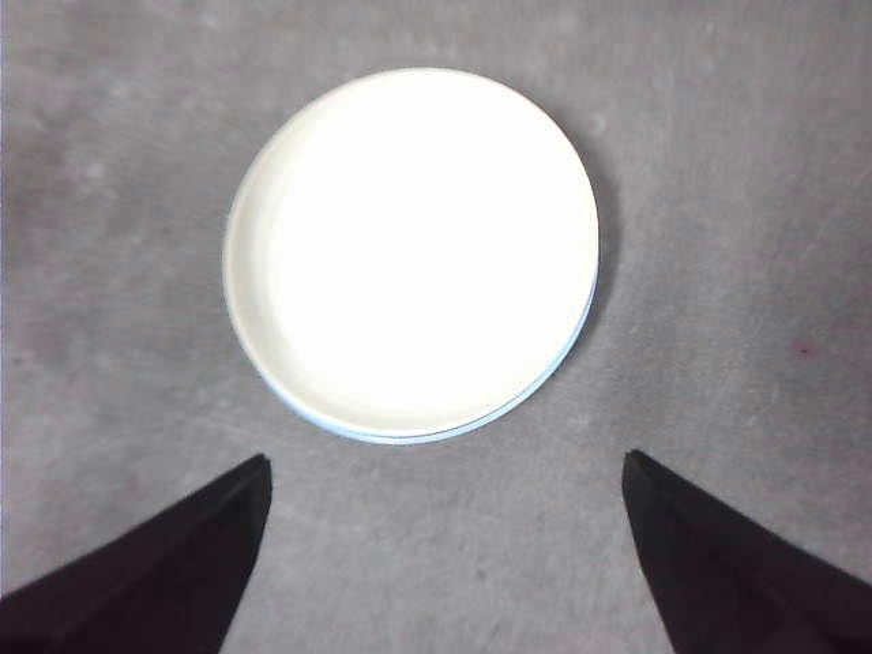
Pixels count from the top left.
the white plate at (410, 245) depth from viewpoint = 14.1 in.
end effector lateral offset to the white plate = Left: 0.8 in.
